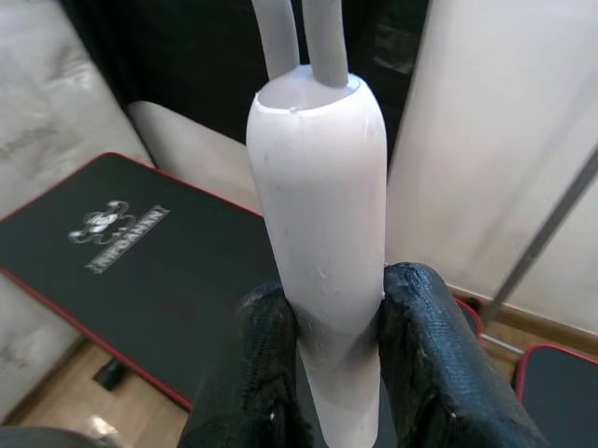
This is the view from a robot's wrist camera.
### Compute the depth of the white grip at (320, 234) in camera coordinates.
Approx. 7.0 cm

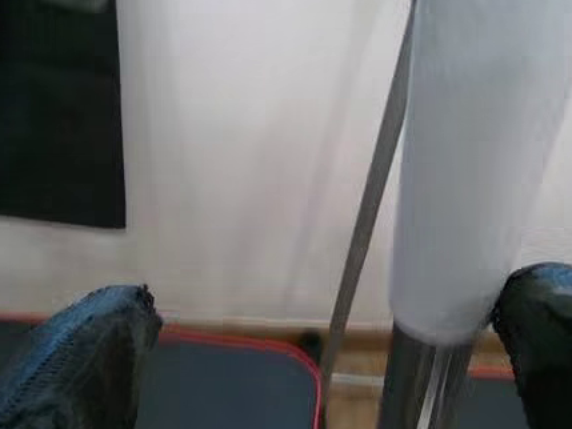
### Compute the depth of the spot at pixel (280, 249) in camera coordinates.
Approx. 78.0 cm

